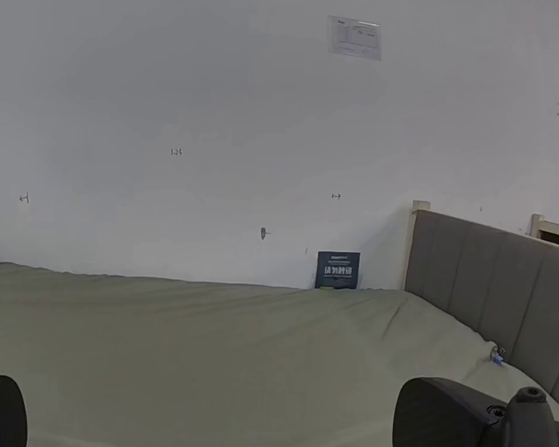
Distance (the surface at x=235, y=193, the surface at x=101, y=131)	56.3 centimeters.
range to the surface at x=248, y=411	51.5 centimeters.
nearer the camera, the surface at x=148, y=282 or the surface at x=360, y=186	The surface at x=148, y=282.
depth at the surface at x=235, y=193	121.7 centimeters.
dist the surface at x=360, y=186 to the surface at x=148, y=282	86.6 centimeters.
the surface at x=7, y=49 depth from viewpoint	96.3 centimeters.
